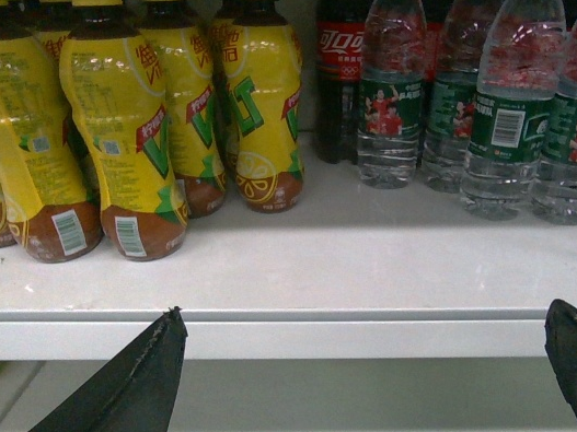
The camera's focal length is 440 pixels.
I'd like the distance from the camera to the surface at column 287, row 80. Answer in centimetres. I'd estimate 37.0cm.
Tell me the depth offset from the surface at column 250, row 244 to the surface at column 322, row 90. Answer in centimetres. 11.3cm, approximately.
How much is the distance from the surface at column 250, row 244 to the surface at column 233, row 313? Answer in centimetres. Straight line: 8.7cm.
What is the distance between the camera and the surface at column 123, row 280? Answer in centimetres. It's about 34.4cm away.
What distance separates the surface at column 217, row 216 from the camera? Answer in centimetres. The camera is 43.1cm from the surface at column 217, row 216.
Give me the depth of the surface at column 450, row 423. Answer in centimetres. About 48.7cm from the camera.
